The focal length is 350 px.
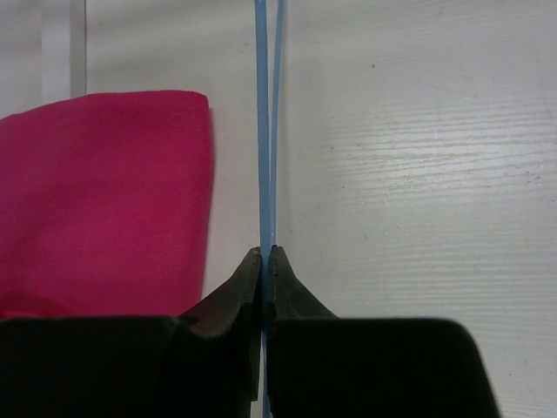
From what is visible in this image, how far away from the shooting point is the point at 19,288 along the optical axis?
26.8 centimetres

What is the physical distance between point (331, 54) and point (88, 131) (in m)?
0.185

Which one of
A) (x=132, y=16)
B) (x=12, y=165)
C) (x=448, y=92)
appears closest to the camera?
(x=448, y=92)

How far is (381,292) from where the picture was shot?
0.217 m

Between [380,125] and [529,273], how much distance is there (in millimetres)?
126

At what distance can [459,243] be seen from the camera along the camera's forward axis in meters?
0.209

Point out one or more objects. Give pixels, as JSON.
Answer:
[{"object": "hanger", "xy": [264, 131]}]

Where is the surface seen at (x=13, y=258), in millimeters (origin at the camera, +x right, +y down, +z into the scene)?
(-204, 36, 259)

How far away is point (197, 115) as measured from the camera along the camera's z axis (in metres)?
0.252

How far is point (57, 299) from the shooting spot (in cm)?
25.5

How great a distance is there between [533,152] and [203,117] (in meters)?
0.218

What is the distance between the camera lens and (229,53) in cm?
27.4

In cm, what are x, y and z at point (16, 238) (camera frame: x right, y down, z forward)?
(-19.7, 2.0, 25.5)

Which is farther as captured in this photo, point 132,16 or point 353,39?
point 132,16

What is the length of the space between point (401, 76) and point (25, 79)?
34.8 centimetres

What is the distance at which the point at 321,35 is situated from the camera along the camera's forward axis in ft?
0.835

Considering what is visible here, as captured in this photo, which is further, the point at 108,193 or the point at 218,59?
the point at 218,59

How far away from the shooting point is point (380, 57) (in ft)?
0.786
